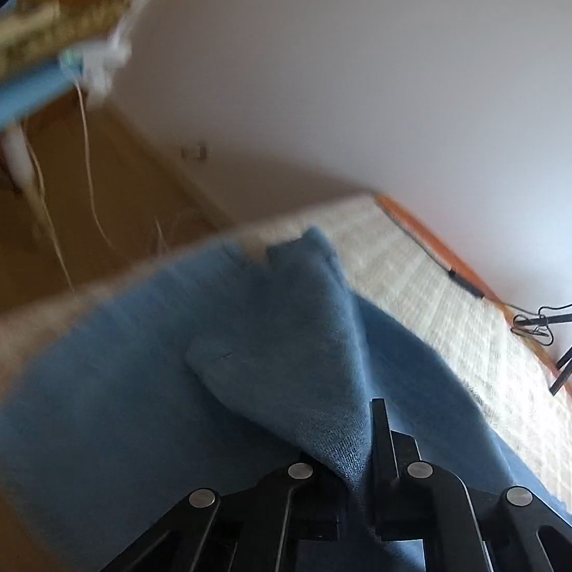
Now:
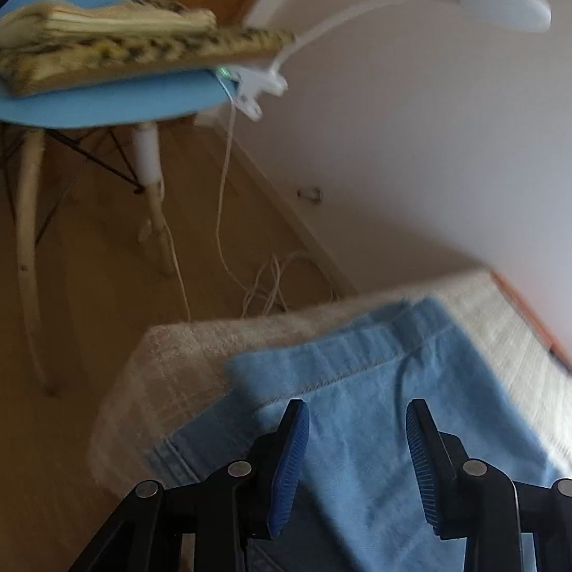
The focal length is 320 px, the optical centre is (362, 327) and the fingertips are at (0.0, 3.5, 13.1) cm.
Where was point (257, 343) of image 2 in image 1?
[55, 324]
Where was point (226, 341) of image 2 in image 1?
[29, 328]
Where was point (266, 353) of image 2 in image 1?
[64, 331]
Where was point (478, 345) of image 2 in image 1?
[340, 273]
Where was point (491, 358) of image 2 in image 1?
[354, 286]
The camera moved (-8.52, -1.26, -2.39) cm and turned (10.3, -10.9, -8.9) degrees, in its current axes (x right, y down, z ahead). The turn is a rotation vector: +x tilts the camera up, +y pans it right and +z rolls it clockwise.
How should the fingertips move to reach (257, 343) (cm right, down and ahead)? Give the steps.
Same point in image 1: (55, 324)
Lens distortion: too large to triangulate
Estimated depth: about 16.6 cm
Right of the camera: about -5.7 cm
Down from the camera: about 0.9 cm
From the fingertips = (right, down, depth) - fingertips = (-5.7, 0.9, 16.6) - (0.0, 3.5, 13.1) = (-5.7, -2.6, 3.5) cm
Between the fingers? no
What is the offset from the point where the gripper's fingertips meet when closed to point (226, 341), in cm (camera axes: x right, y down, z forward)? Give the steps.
Same point in image 1: (29, 328)
Lens distortion: too large to triangulate
Estimated depth: about 15.6 cm
Right of the camera: about -7.1 cm
Down from the camera: about 0.7 cm
From the fingertips = (right, down, depth) - fingertips = (-7.1, 0.7, 15.6) - (0.0, 3.5, 13.1) = (-7.1, -2.8, 2.5) cm
Between the fingers? no
